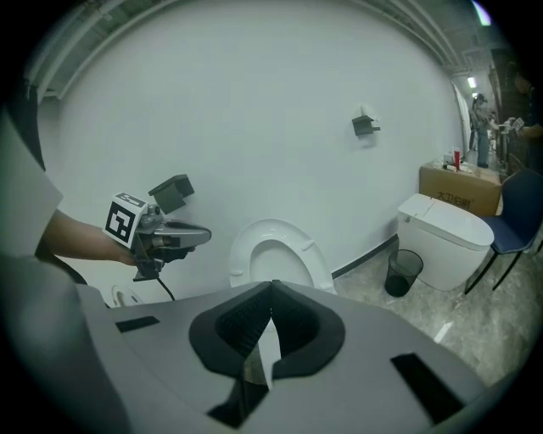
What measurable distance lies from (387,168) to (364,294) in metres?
0.92

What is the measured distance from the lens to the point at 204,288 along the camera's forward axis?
2.533ft

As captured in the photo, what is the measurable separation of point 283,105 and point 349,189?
595 mm

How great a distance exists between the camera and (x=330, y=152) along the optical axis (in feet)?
2.01

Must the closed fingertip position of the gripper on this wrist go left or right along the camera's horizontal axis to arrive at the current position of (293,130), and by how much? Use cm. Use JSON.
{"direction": "right", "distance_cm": 11.2}

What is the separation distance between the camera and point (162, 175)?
512mm

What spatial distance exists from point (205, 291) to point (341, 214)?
1068 millimetres

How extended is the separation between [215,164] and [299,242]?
513mm

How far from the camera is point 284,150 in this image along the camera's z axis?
57.9 centimetres

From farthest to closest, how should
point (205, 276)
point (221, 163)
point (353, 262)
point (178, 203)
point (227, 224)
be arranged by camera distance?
point (353, 262), point (205, 276), point (227, 224), point (221, 163), point (178, 203)

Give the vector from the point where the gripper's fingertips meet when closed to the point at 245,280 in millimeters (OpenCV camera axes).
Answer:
(-92, 184, 331)

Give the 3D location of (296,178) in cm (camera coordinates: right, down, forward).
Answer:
(12.3, -19.8, 63.4)

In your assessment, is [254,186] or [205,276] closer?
[254,186]

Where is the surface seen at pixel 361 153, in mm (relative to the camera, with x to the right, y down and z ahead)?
(537, -389, 638)

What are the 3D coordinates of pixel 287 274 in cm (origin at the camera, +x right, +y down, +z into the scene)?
(5.4, 21.3, 45.0)

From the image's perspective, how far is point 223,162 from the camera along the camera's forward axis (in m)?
0.55

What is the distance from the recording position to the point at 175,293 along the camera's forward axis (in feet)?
2.47

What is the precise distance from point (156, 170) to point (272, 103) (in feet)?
2.18

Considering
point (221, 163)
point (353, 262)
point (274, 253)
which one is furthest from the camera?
point (353, 262)

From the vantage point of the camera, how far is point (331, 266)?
892 mm

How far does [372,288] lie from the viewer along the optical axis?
0.72m

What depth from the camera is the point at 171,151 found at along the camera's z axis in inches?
19.11

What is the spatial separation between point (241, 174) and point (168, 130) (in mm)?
437

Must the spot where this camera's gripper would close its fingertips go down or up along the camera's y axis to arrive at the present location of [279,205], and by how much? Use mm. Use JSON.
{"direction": "up", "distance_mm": 113}

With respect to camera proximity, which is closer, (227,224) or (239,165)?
(239,165)

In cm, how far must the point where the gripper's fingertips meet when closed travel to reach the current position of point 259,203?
55.7

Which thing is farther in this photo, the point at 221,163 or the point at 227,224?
the point at 227,224
